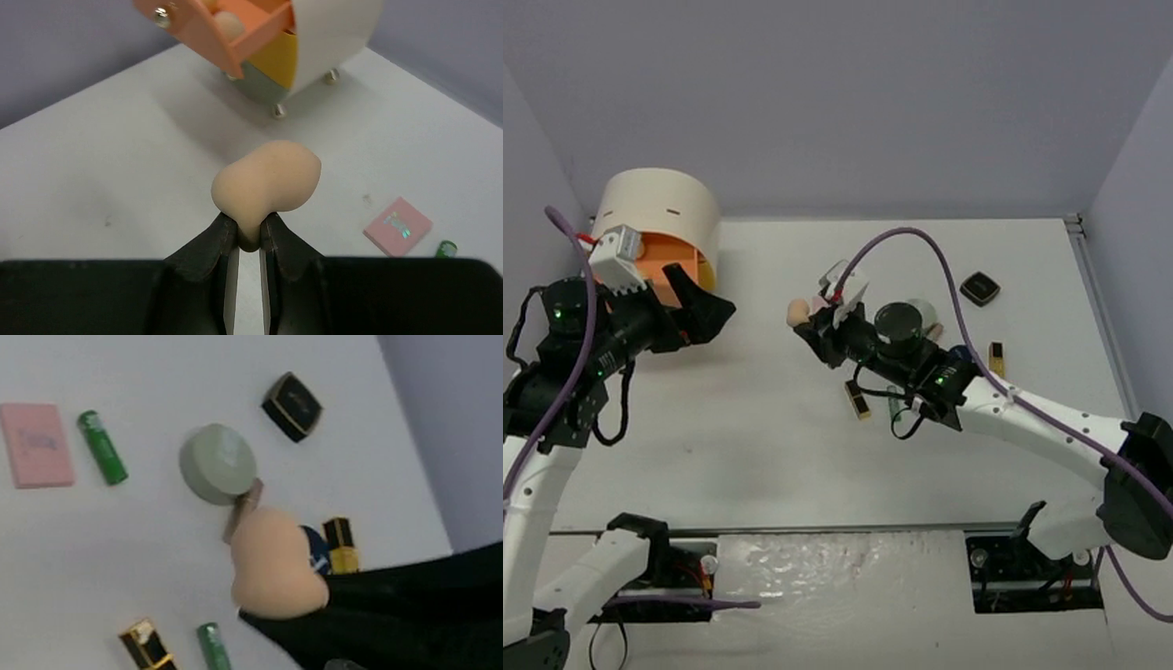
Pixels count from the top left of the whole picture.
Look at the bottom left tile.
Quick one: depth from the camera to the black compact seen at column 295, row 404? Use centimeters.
70.4 cm
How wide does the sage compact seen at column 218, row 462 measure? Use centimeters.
7.9 cm
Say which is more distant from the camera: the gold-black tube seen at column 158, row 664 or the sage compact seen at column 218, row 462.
The sage compact
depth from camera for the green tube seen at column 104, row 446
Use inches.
21.6 in
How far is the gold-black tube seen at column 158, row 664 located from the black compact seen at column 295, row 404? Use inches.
14.5 in
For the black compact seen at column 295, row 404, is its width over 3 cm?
Yes
